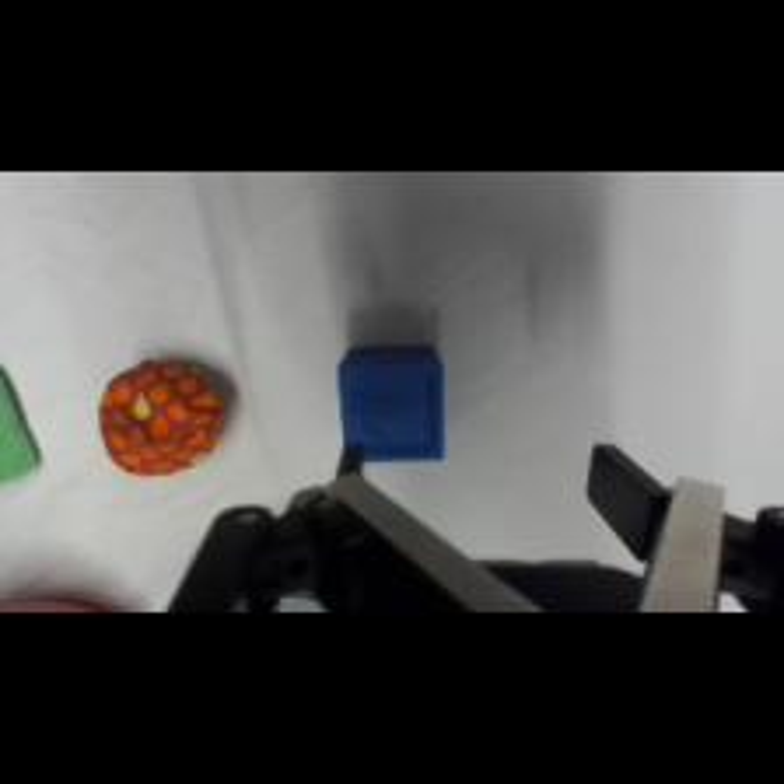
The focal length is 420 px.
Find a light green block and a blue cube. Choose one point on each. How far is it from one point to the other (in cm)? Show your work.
Light green block: pixel (19, 446), depth ~ 27.4 cm
Blue cube: pixel (390, 397), depth ~ 21.8 cm
Offset in the image plane ~ 24.3 cm
Depth offset = 27.4 - 21.8 = 5.6 cm
Distance = sqrt(offset in the image plane**2 + depth offset**2) = sqrt(24.3**2 + 5.6**2) = 24.9 cm
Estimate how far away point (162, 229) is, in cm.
24.7
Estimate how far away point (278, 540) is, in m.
0.100
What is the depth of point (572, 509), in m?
0.289
